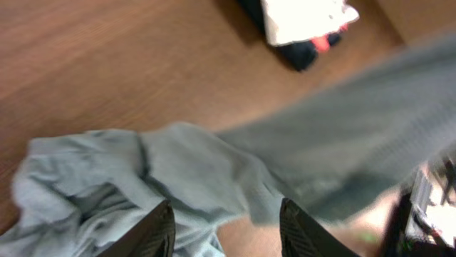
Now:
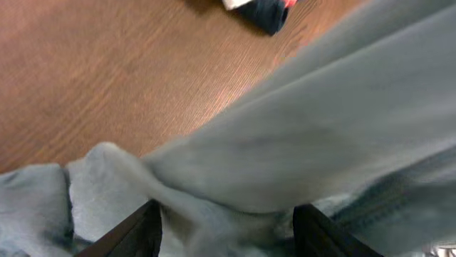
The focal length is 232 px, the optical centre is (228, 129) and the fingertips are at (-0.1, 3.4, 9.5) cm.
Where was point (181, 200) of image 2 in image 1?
[239, 151]
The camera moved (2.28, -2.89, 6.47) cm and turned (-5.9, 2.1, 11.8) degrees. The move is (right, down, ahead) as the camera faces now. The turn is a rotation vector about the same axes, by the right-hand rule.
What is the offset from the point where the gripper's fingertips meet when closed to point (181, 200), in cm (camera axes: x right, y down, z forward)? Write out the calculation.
Match in image 1: (239, 151)
Lens distortion: small
Corrected for the turn = (239, 151) rotated by (5.9, -2.1, -11.8) degrees = (232, 125)
Shift in y = 125 - 200 = -75 px
Pixels from centre = 125 - 129 = -4 px
Depth = (focal length * move down - pixels from centre * move ahead) / shift = (232 * (-2.89) - (-4) * 6.47) / (-75) = (-670.48 - (-25.88)) / (-75) = -644.6 / (-75) = 8.6 cm
Right of the camera = (x - centre x) * depth / focal length = (181 - 228) * 8.6 / 232 = -1.7 cm
Down from the camera = (y - centre y) * depth / focal length = (200 - 129) * 8.6 / 232 = 2.6 cm
From the fingertips = (right, down, depth) - fingertips = (-1.7, 2.6, 8.6) - (-0.1, 3.4, 9.5) = (-1.6, -0.8, -0.9) cm
Between the fingers? maybe
